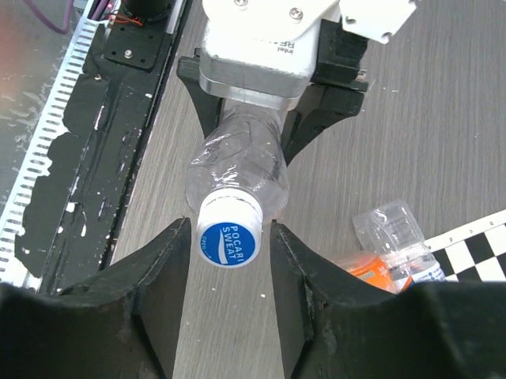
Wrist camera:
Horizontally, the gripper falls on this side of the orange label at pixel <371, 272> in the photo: left
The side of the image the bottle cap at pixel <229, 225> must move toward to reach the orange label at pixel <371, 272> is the right.
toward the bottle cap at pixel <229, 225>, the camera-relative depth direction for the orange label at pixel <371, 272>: closer
